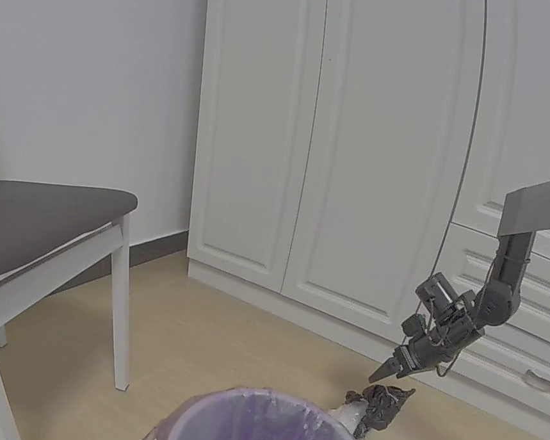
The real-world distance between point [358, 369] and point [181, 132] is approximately 107.5 cm.
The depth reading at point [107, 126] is 99.6 cm.
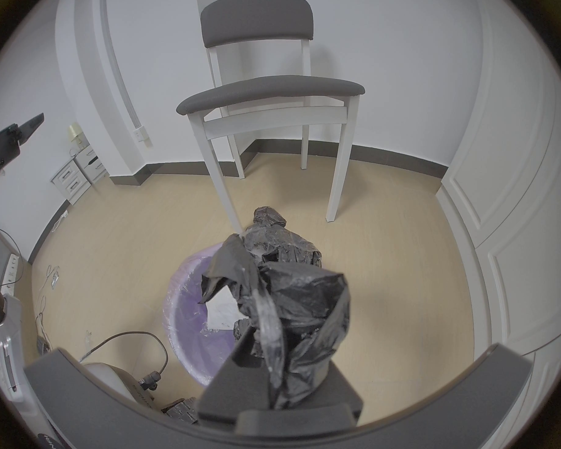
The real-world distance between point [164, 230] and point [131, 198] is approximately 56.7 cm.
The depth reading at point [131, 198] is 80.8 cm.
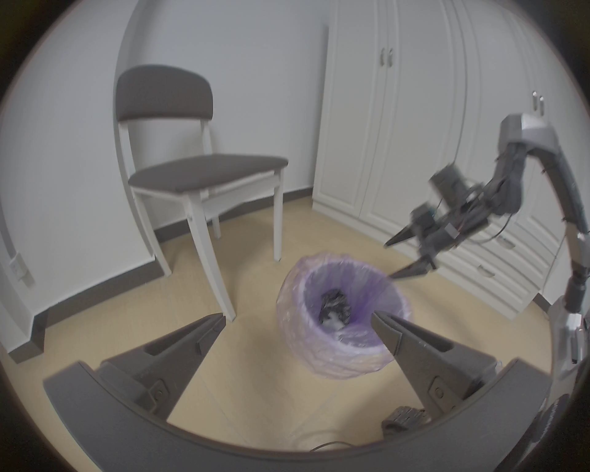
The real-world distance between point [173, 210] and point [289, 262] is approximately 67.4 cm.
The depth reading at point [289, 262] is 71.0 cm.
